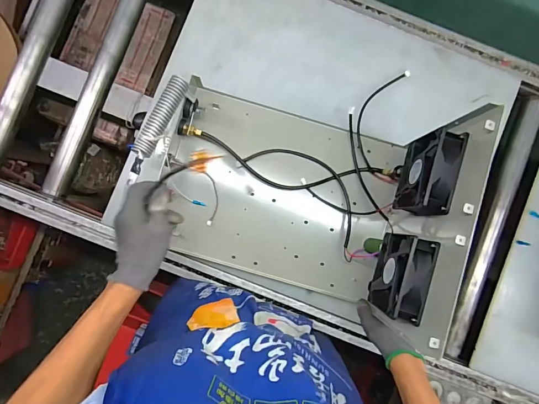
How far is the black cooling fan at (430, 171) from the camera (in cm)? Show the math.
Opposite edges: (444, 126), (420, 216)
Physical size ~ 14.4 cm
Size in the image = sqrt((444 - 420)**2 + (216 - 126)**2) = 93 px
Focal length ~ 370 px
Distance = focal length * physical size / size in the image = 370 * 14.4 / 93 = 57.3 cm
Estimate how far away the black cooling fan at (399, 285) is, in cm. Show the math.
Opposite edges: (412, 235), (390, 318)
Physical size ~ 13.0 cm
Size in the image = sqrt((412 - 390)**2 + (318 - 235)**2) = 86 px
Distance = focal length * physical size / size in the image = 370 * 13.0 / 86 = 55.9 cm
